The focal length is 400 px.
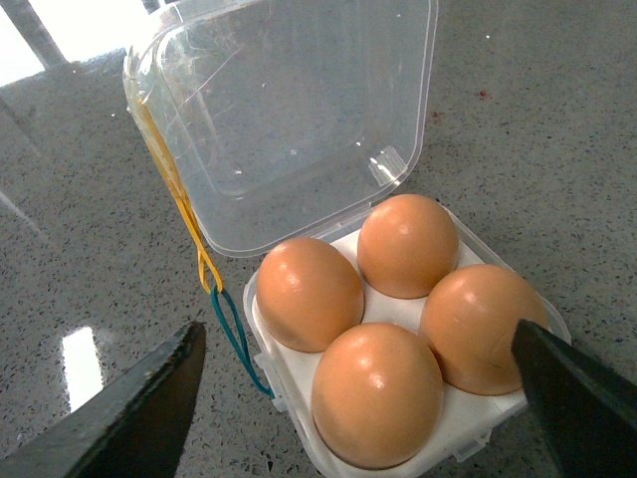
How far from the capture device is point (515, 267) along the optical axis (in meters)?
0.201

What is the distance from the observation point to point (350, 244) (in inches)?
6.77

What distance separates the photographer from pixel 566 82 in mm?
309

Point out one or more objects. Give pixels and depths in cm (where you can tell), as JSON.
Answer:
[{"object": "box", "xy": [452, 437], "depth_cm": 12.0}, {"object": "blue band", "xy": [240, 335]}, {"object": "yellow band", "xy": [184, 215]}]

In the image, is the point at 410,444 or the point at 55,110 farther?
the point at 55,110

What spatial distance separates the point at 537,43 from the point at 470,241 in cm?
30.1

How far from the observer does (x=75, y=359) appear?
19.8cm

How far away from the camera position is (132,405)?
6.8 cm

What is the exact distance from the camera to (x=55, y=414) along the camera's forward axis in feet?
0.591

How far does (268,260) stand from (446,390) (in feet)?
0.246

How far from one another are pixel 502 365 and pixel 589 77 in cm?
30.0

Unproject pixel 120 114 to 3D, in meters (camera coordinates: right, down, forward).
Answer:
(-0.181, -0.118, 0.358)

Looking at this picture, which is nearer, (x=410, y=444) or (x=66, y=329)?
(x=410, y=444)

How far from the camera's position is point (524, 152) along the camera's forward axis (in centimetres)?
25.9

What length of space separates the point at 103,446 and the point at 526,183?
0.816 feet

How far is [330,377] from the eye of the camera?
114mm

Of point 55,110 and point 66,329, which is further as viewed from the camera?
point 55,110

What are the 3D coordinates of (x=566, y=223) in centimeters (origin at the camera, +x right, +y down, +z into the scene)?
(13.5, -1.1, 21.4)
